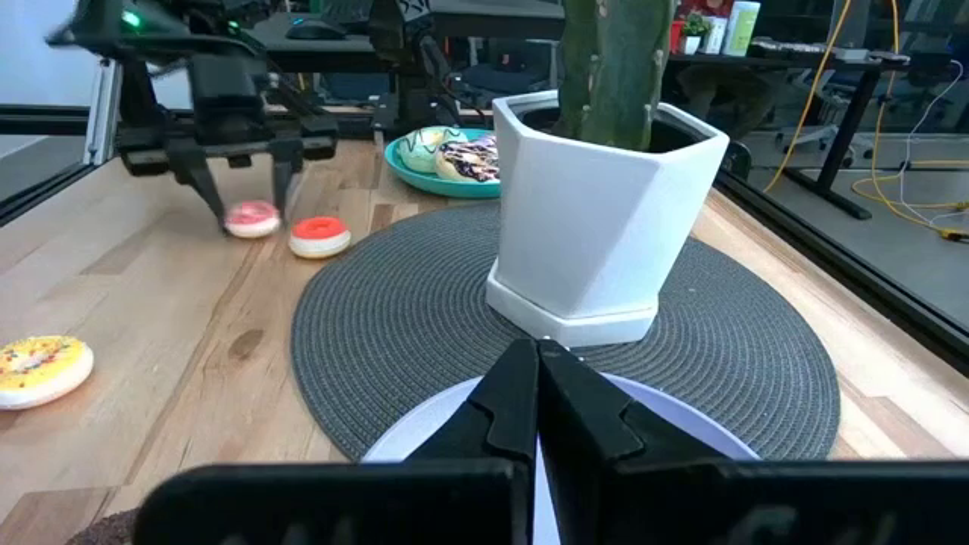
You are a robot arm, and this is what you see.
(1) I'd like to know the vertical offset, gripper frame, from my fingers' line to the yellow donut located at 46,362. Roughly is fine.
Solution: Down: 9 cm.
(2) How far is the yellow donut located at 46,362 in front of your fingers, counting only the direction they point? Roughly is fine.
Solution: 14 cm.
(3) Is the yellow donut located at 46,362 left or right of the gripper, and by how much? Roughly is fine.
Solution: Left: 26 cm.
